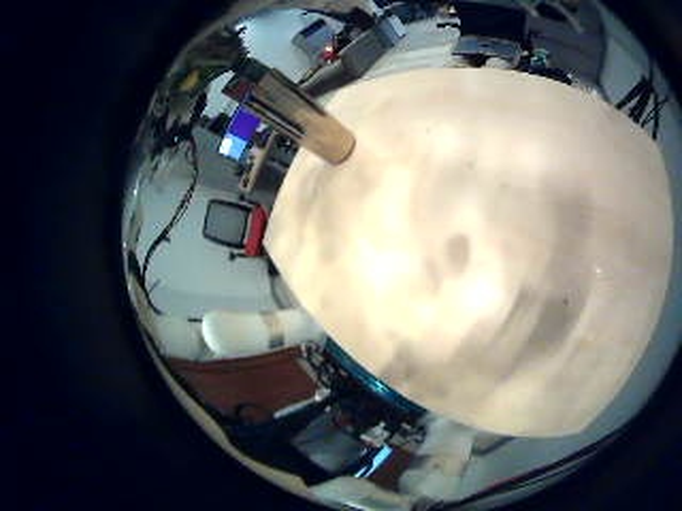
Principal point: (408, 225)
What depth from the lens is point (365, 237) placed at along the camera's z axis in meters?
0.308

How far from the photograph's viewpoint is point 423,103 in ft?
1.088

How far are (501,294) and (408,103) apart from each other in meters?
0.462

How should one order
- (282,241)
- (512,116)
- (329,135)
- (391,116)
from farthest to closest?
(282,241)
(391,116)
(329,135)
(512,116)

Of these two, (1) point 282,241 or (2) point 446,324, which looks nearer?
(2) point 446,324

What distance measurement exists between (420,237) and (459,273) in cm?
8.4

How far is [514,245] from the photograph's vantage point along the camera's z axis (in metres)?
0.204

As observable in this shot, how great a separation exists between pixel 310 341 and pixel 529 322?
19.45 inches

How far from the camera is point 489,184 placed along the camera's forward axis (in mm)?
237

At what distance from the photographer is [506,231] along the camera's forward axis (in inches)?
8.38

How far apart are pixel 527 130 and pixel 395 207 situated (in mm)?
290

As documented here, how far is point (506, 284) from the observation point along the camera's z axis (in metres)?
0.198

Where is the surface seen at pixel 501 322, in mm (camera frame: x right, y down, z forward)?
(133, 140, 186)

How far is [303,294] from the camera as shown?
35.4 cm

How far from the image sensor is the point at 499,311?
0.629ft

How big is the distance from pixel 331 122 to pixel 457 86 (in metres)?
0.317

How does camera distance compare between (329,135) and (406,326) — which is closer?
(406,326)

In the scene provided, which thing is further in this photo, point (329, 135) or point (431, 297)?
point (329, 135)

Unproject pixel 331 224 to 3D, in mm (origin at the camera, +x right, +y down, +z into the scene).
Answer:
(-185, -1, 356)

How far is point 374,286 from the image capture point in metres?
0.278

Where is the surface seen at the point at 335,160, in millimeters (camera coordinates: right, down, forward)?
(-191, -167, 376)

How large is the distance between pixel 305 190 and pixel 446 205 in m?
0.433

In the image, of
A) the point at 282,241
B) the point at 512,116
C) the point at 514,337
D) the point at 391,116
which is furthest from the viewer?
the point at 282,241
